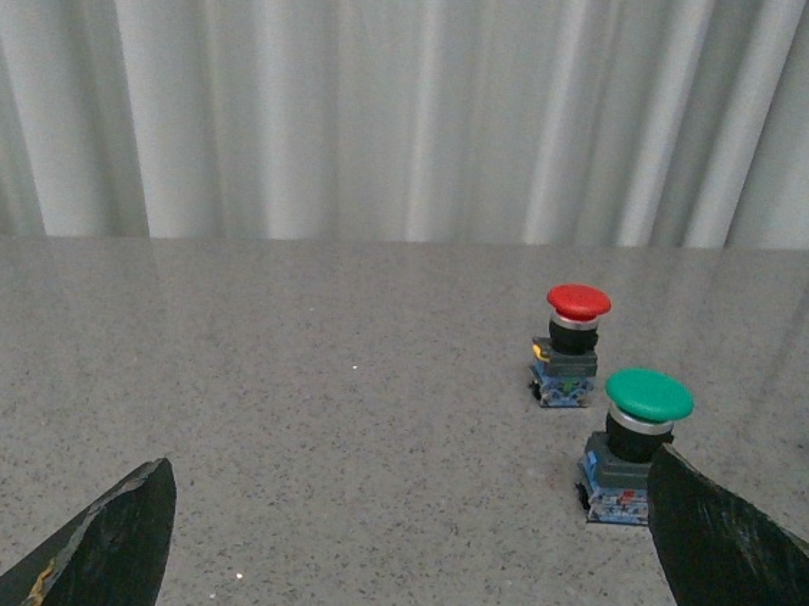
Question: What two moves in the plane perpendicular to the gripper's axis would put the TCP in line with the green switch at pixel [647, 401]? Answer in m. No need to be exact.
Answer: 0.13 metres right, 0.08 metres down

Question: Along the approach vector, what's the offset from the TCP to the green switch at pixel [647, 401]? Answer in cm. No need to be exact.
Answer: 14 centimetres

